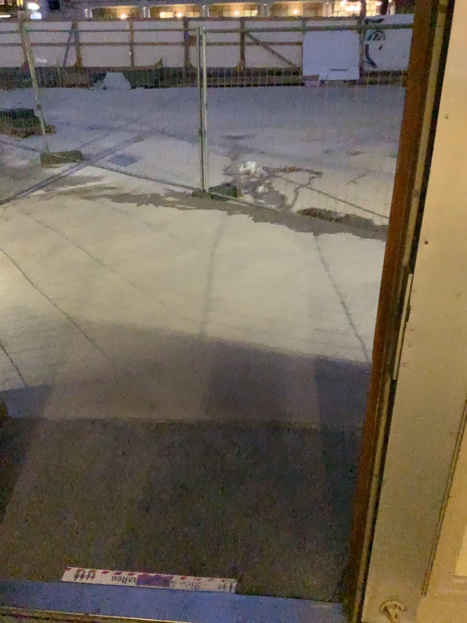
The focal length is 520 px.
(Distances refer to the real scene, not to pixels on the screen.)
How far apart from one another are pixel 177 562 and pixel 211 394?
0.94 m

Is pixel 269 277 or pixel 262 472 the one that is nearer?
pixel 262 472

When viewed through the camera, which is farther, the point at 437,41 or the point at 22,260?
the point at 22,260

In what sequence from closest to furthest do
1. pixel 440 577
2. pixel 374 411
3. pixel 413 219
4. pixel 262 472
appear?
1. pixel 413 219
2. pixel 374 411
3. pixel 440 577
4. pixel 262 472

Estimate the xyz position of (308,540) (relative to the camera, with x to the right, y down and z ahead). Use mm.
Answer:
(251, 772, 1691)

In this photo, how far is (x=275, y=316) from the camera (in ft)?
10.8

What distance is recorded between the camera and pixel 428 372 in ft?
3.23

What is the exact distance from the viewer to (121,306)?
3490 millimetres

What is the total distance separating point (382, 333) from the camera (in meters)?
1.07

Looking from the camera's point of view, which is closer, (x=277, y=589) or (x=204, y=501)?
(x=277, y=589)

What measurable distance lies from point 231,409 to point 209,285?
1.60 metres

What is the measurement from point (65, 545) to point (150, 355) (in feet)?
4.16

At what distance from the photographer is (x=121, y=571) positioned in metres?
1.60

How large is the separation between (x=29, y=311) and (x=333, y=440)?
2.27m

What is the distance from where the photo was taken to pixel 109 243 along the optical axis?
4.84 metres

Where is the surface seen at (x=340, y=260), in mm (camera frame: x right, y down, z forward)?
(881, -361, 4203)

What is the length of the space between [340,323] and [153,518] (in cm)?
178

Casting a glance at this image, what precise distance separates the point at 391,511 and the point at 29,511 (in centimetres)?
129

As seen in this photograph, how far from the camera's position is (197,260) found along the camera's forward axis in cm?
434

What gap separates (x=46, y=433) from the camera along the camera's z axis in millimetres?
2211

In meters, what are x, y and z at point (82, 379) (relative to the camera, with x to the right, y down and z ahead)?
(-0.76, 0.38, 2.61)

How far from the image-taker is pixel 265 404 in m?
2.40

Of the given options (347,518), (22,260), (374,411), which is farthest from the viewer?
(22,260)
